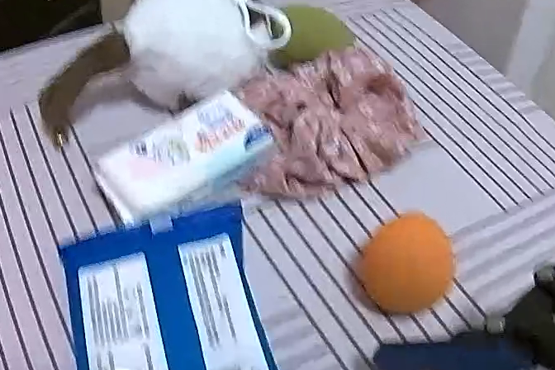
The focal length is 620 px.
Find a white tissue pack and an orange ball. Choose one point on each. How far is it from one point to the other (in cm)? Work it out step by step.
White tissue pack: at (192, 152), depth ≈ 29.0 cm
Orange ball: at (406, 263), depth ≈ 24.8 cm
Gap in the image plane ≈ 10.6 cm
Depth gap = 29.0 - 24.8 = 4.2 cm
Straight-line distance = sqrt(gap in the image plane^2 + depth gap^2) = sqrt(10.6^2 + 4.2^2) = 11.4 cm
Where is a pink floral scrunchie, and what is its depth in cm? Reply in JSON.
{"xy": [328, 127], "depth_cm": 30.0}
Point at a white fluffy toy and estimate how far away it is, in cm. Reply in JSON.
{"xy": [196, 40], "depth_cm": 30.5}
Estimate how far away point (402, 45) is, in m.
0.405
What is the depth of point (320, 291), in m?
0.272
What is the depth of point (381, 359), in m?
0.226
